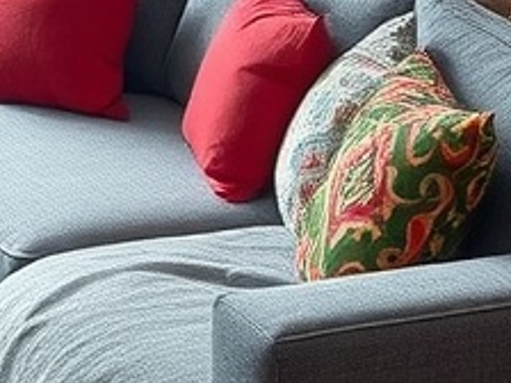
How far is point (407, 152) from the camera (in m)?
2.682
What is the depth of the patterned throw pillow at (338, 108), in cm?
309.4
